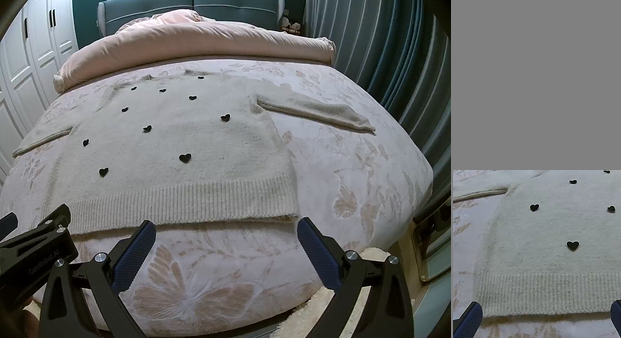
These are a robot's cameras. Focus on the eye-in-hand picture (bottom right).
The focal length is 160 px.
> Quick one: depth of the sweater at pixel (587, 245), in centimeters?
27.0
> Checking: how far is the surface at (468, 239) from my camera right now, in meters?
0.328
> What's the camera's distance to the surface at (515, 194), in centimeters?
39.5
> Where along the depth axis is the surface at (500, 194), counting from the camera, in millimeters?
411
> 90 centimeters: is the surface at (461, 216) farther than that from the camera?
nope
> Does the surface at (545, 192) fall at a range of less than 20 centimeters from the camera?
nope
